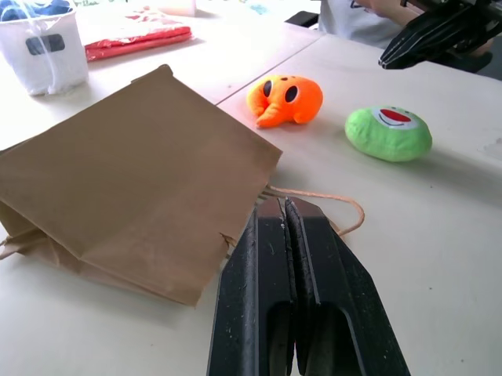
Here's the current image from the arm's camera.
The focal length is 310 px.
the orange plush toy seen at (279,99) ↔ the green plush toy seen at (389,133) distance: 13.5 centimeters
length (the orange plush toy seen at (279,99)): 9.6 centimeters
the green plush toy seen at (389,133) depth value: 34.5 centimeters
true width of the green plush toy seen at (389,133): 9.2 centimeters
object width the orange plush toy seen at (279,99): 5.7 centimeters
